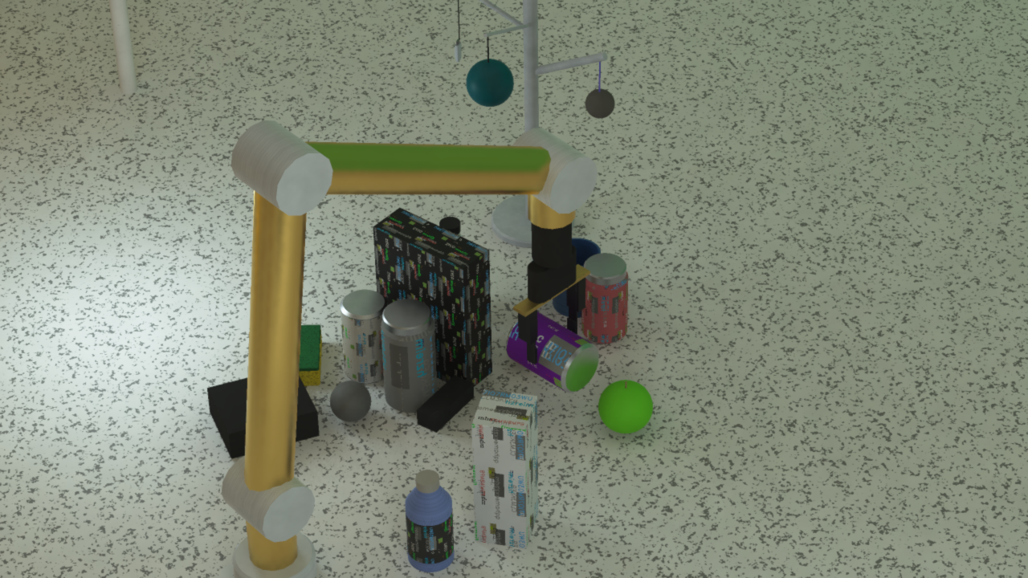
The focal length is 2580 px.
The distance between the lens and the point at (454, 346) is 11.7 ft.
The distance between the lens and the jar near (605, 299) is 11.9 ft.
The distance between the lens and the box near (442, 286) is 11.5 ft.
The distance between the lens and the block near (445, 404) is 11.6 ft.
